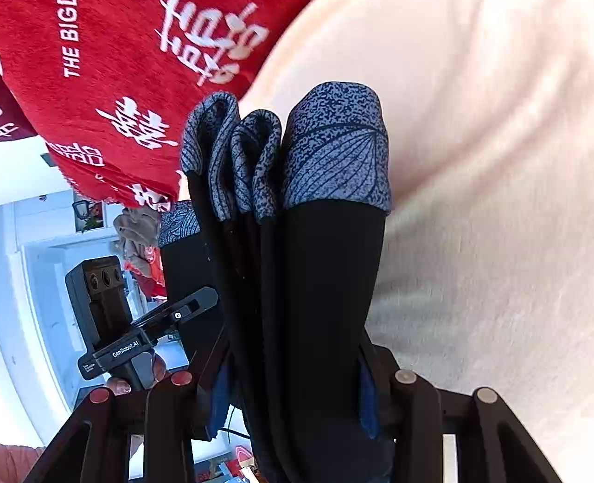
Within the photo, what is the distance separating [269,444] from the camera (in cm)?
8.9

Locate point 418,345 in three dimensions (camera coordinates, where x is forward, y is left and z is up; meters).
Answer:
(0.160, -0.077, -0.065)

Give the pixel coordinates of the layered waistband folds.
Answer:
[290,153]

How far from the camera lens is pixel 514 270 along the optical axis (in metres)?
0.11

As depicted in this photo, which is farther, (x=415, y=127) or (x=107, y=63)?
(x=107, y=63)

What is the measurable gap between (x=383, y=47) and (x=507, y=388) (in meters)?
0.23

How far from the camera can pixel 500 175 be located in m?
0.11

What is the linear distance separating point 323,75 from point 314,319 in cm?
23.6

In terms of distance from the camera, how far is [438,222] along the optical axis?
0.15 m

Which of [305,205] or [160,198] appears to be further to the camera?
[160,198]

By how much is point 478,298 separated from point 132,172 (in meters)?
1.06

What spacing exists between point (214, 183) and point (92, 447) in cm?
8.7

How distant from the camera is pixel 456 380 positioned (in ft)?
0.44

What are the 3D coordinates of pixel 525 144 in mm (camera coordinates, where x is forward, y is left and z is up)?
(95, -106, 46)

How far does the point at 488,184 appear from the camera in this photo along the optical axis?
117 millimetres

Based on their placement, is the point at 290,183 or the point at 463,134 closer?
the point at 290,183

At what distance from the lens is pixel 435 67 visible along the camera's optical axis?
0.14 metres

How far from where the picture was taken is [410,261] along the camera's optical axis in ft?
0.55
